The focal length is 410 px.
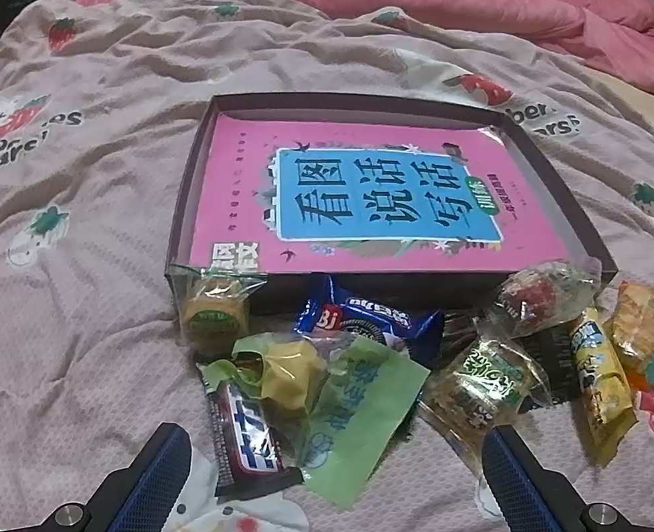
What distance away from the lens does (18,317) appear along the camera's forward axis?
8.34 inches

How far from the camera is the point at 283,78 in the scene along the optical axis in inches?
17.22

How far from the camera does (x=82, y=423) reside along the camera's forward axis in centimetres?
17.4

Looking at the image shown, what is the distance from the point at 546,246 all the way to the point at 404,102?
0.650 feet

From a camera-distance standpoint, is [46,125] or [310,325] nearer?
[310,325]

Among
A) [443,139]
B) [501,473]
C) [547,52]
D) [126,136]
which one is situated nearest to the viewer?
[501,473]

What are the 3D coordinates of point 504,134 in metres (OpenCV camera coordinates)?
(0.186, -0.144, 0.393)

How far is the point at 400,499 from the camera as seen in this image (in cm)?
16.9

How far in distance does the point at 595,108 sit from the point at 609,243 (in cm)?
31.6

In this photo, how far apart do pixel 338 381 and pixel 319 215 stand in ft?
0.463

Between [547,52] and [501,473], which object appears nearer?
[501,473]

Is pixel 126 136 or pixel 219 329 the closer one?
pixel 219 329

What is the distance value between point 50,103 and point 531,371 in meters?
0.540

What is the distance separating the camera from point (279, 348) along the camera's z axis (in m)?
0.180

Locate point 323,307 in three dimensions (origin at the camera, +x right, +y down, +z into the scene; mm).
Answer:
(-2, 21, 205)

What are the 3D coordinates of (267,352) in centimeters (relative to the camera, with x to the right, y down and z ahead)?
(-2.7, 3.8, 17.9)

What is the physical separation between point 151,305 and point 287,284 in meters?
0.083

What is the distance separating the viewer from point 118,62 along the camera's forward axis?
0.438m

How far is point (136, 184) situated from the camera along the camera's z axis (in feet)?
0.998

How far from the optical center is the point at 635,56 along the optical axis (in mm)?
817

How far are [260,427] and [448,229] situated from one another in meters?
0.198

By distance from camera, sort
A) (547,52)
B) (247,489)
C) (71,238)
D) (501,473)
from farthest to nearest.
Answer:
(547,52), (71,238), (247,489), (501,473)

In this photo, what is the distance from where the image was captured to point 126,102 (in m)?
0.383
